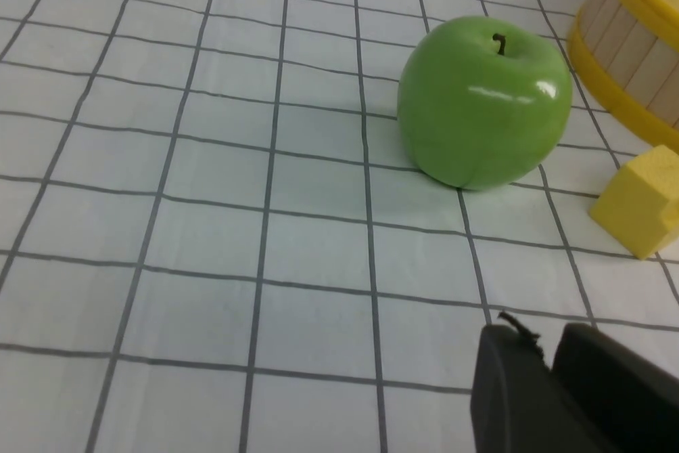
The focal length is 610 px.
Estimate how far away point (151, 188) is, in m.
0.276
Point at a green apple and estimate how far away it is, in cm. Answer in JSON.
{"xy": [486, 86], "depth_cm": 26.2}
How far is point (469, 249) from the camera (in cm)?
28.5
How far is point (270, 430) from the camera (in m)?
0.212
